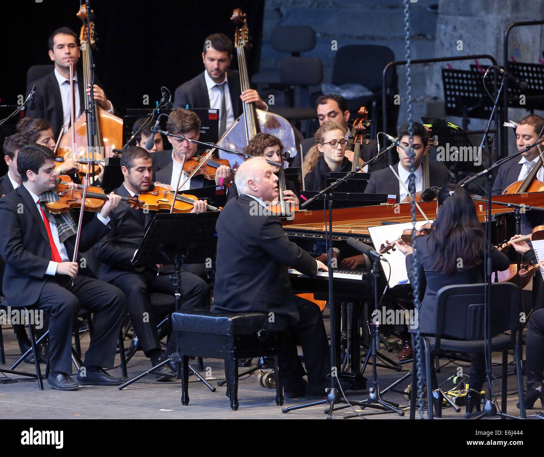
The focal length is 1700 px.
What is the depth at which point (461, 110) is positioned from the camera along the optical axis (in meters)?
16.5

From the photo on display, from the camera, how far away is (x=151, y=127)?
497 inches

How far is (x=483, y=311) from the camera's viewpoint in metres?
7.85

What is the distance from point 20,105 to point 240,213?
2962 mm

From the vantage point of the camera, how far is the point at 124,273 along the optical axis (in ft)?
35.5

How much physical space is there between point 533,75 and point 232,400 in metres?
8.52

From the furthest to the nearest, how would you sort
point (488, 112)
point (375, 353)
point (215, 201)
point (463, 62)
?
point (463, 62) → point (488, 112) → point (215, 201) → point (375, 353)

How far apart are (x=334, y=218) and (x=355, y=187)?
1.20 meters

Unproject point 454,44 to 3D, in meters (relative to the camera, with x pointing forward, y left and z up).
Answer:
(19.75, -2.12, 2.13)

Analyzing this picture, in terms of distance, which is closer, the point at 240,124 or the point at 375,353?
the point at 375,353

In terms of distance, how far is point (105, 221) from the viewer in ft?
34.2

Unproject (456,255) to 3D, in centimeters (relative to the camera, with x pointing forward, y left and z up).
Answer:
(812, -88, -13)

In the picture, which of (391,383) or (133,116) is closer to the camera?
(391,383)

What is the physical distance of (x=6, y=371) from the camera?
33.6 ft

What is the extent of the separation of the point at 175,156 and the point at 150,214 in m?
0.90

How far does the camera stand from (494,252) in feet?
27.0

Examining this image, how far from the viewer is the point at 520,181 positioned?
11.5 m

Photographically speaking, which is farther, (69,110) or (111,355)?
(69,110)

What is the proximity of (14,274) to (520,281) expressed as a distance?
3.03 m

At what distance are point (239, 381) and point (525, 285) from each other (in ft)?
6.58

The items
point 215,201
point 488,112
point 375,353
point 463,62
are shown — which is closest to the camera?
point 375,353

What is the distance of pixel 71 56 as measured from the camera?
42.3 ft
